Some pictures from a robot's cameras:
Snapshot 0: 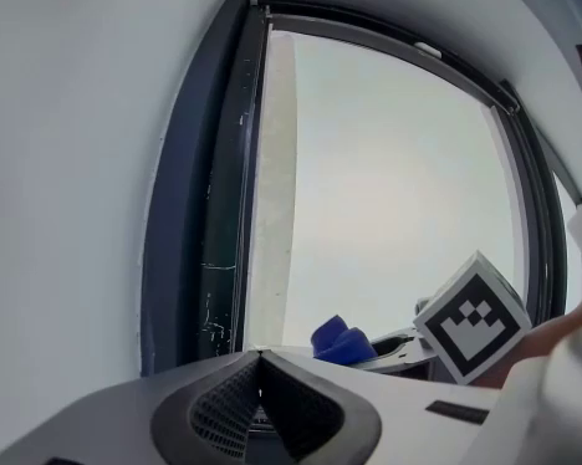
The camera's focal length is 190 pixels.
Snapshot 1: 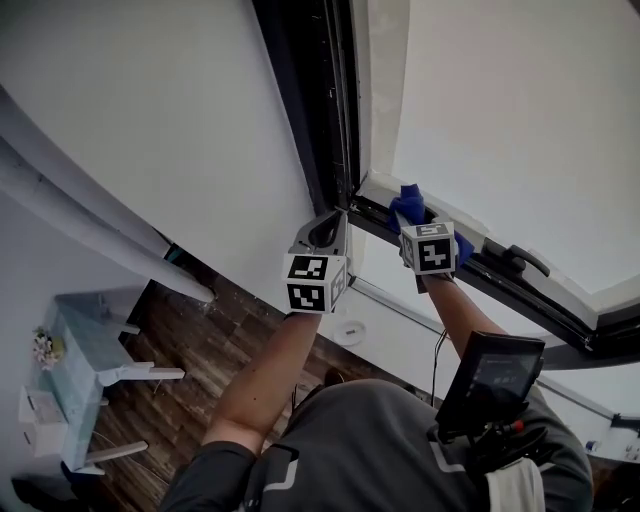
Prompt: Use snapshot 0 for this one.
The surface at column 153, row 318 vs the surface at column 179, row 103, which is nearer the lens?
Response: Pretty sure it's the surface at column 153, row 318.

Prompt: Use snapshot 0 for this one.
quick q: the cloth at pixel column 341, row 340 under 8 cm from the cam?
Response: No

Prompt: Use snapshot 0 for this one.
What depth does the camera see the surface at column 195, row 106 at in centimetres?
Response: About 15.9 cm from the camera.

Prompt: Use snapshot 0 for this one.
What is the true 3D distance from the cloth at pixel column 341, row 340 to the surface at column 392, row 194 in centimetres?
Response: Estimated: 26.4 cm.

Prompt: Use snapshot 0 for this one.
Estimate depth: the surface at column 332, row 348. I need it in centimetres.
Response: 18.3 cm or so.

